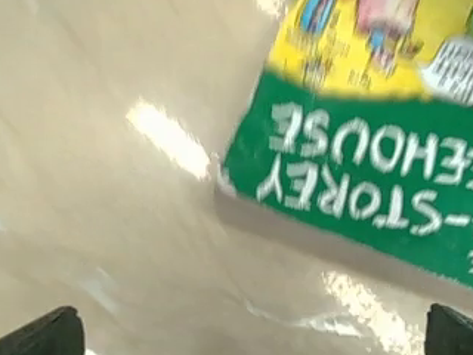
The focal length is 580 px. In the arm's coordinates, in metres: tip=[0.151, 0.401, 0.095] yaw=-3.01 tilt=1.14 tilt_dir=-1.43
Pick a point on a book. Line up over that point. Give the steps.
Book: at (424, 182)
Where the gripper would land: (262, 349)
Gap right in the picture ≈ 0.060 m
Gap up in the picture ≈ 0.058 m
Picture right, in the arm's axes = (cos(yaw), sin(yaw)) = (cos(-3.01), sin(-3.01)) = (-0.991, -0.131)
Picture up, in the arm's axes = (-sin(yaw), cos(yaw)) = (0.131, -0.991)
Move = gap right · picture right + gap up · picture up = 0.060 · (-0.991, -0.131) + 0.058 · (0.131, -0.991) = (-0.052, -0.065) m
Goal = tip + move = (0.151, 0.401) + (-0.052, -0.065) = (0.099, 0.336) m
Length of the move = √((-0.052)² + (-0.065)²) = 0.083 m
Lined up to begin with (within 0.02 m)? 0.083 ≥ 0.02, so no
